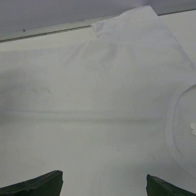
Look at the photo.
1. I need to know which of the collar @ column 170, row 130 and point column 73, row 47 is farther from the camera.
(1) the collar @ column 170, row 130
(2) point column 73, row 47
2
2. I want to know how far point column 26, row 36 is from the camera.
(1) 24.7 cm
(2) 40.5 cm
2
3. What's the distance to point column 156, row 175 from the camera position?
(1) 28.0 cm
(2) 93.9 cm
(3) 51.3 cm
1
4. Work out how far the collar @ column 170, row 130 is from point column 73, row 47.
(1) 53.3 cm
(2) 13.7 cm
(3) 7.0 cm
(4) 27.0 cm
4
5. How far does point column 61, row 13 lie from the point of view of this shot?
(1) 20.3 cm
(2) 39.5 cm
2
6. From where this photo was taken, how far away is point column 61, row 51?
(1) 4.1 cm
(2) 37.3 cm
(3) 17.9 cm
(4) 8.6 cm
2
